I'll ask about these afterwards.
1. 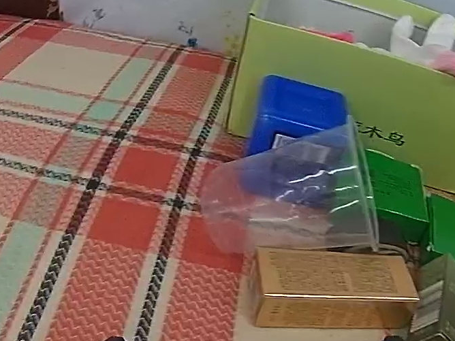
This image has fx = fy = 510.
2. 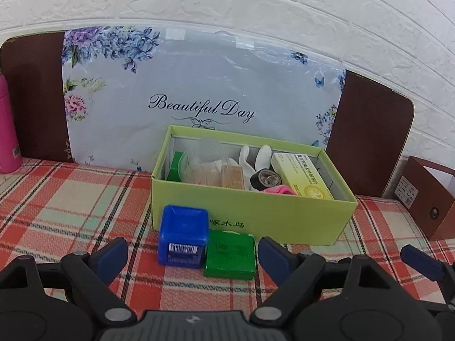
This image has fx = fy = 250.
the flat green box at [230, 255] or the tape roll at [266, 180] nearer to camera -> the flat green box
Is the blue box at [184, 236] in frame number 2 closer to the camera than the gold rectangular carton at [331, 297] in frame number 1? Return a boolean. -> false
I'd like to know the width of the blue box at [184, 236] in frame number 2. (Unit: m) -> 0.054 meters
